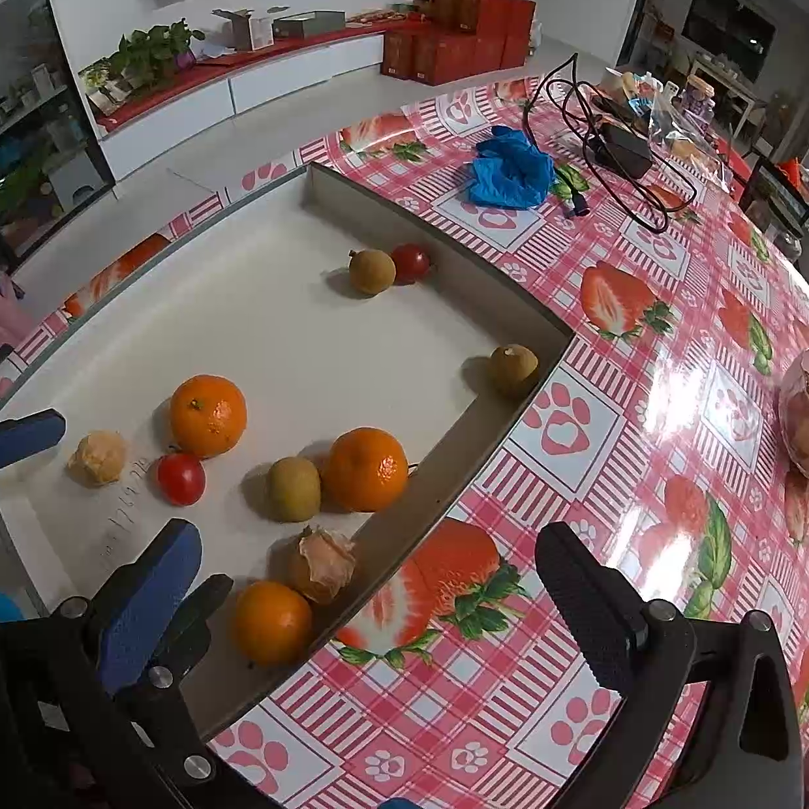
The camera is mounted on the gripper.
[request] The blue cloth seen at (515, 174) is the target. Which way does the red tomato seen at (182, 477) have to move in the image to reach it, right or left?
[reply] right
[request] Pretend the robot grabs the brown round fruit seen at (374, 271) and brings it to the red tomato seen at (182, 477). Does the gripper carry it left or right in the frame?
[reply] left
[request] Does the brown round fruit seen at (374, 271) measure more than 6 centimetres in width? Write 1 for yes and 0 for no.
[reply] 0
[request] For the brown round fruit seen at (374, 271) to reach the red tomato seen at (182, 477), which vertical direction in the image does it need to move?
[reply] down
[request] Relative to the brown round fruit seen at (374, 271), which way is the shallow white tray seen at (250, 301) in the photo: right or left?
[reply] left
